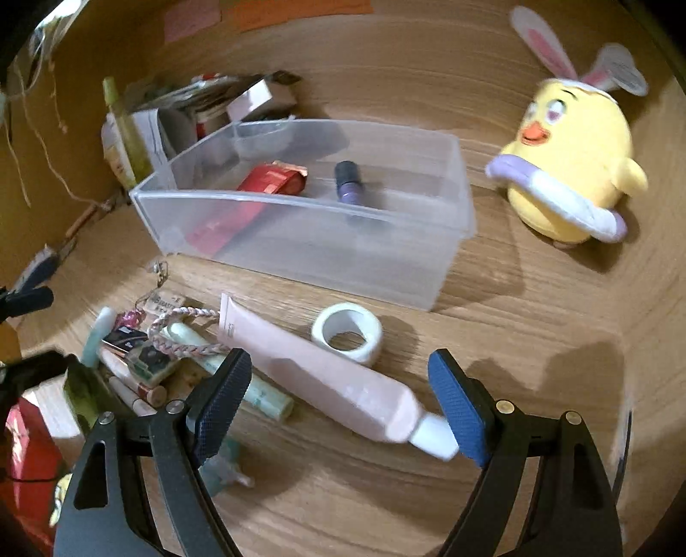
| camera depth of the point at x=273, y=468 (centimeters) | 11.3 |
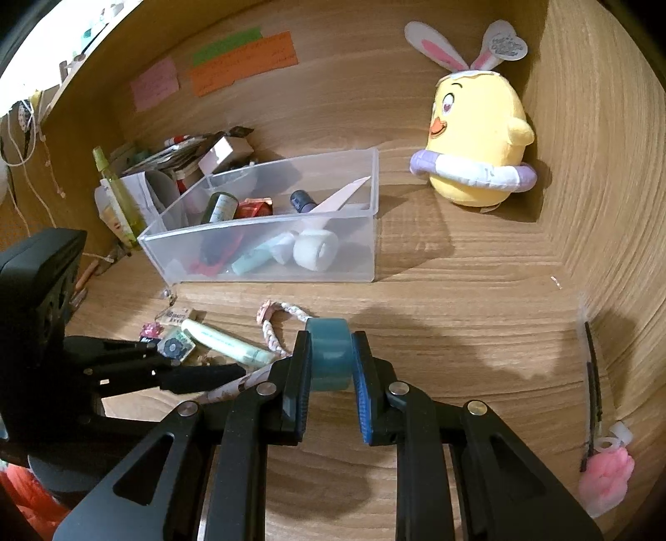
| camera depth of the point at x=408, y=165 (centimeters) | 38.5 |
